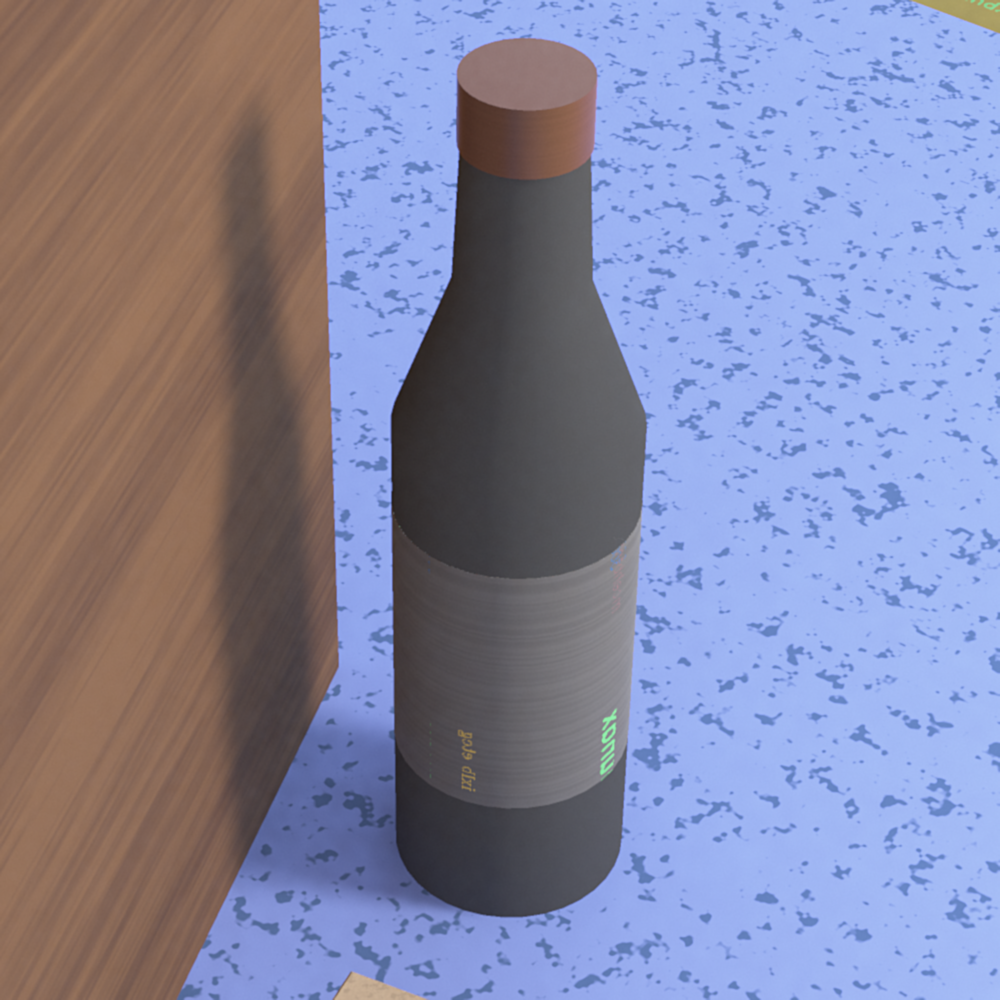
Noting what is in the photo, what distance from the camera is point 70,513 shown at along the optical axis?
553 millimetres

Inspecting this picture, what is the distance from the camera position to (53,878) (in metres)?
0.584

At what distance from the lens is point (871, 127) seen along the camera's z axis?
101.1cm

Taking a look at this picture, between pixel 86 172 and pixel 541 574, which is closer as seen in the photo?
pixel 86 172

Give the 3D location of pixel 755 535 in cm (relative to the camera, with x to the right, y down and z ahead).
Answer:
(7.7, 1.1, 83.1)

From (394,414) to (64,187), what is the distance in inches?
5.65

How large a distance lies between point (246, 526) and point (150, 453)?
0.081 m

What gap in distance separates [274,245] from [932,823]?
0.787 feet

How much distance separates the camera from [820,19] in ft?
3.518

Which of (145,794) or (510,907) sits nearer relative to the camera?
(145,794)

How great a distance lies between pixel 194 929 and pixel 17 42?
0.919 ft

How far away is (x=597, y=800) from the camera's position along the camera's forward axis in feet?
2.289

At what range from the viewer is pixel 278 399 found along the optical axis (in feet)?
2.223

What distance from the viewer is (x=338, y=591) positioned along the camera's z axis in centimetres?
80.9

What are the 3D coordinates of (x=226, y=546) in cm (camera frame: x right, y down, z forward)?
(-6.5, 1.1, 65.9)

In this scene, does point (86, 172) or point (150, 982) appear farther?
point (150, 982)

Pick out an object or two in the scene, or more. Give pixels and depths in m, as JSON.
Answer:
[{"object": "bottle", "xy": [516, 515], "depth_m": 0.627}]

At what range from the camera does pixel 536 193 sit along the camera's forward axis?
1.938 ft
